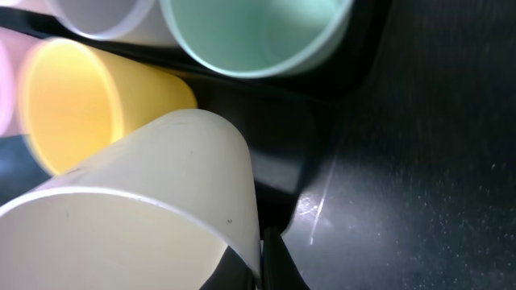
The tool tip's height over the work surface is 9.1 centimetres.
